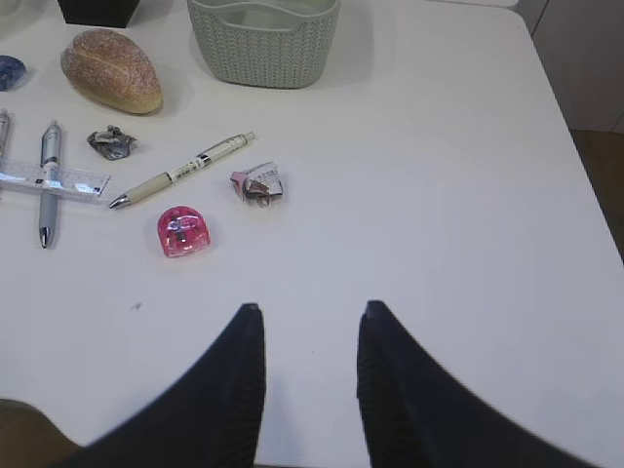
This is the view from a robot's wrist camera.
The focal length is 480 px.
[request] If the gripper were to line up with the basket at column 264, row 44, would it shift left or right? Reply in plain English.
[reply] That's left.
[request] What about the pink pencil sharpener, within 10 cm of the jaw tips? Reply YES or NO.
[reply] NO
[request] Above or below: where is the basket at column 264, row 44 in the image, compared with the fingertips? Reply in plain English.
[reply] In the image, the basket at column 264, row 44 is above the fingertips.
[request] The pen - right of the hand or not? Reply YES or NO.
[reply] NO
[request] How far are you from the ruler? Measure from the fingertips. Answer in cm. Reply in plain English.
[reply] I'd put it at 36.7 cm.
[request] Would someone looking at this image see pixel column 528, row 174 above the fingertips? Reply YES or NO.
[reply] YES.
